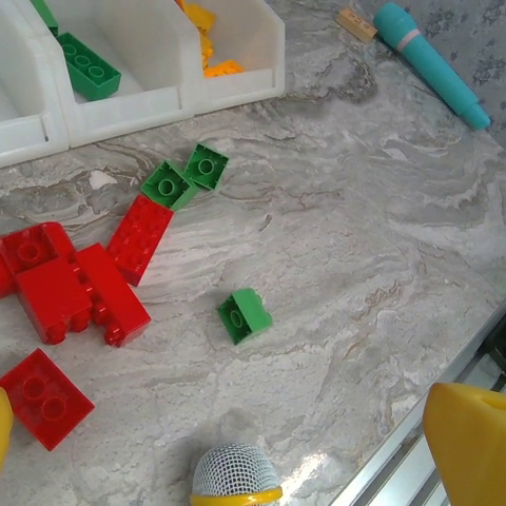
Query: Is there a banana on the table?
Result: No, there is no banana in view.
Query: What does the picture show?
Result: Red and green toy bricks lie on a grey marbled surface near white bins, with a teal marker-like object in the corner.
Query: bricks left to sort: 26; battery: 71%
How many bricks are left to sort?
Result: 26 bricks
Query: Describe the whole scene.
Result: A grey marbled surface holds scattered red and green toy bricks, with white bins along the top left containing green and yellow-orange pieces. A teal marker-like object and a small tan block are at the top right. Yellow gripper fingers show at the sides, and a silver mesh dome with a yellow band is at the bottom.
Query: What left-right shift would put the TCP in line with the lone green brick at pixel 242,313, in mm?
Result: 20 to the right
